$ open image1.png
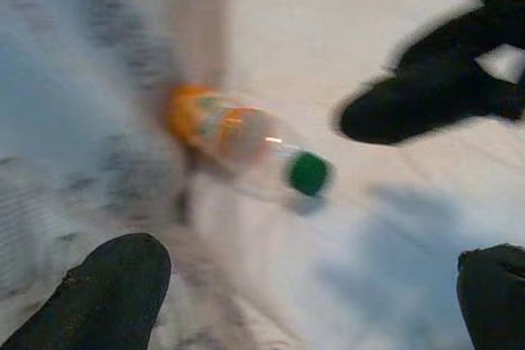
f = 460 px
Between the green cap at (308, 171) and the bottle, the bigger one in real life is the bottle.
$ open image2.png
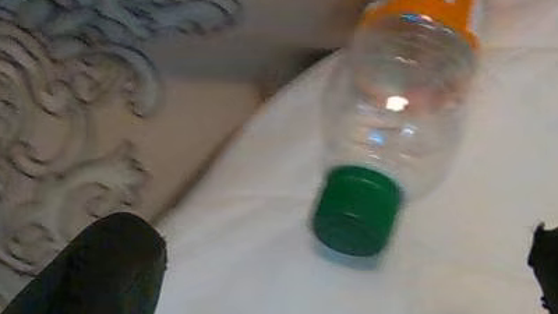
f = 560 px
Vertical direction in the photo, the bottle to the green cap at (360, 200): down.
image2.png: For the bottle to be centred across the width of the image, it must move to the left.
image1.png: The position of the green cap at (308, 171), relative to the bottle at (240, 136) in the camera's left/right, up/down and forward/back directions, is 5.1 centimeters to the right, 3.1 centimeters down and 3.8 centimeters back.
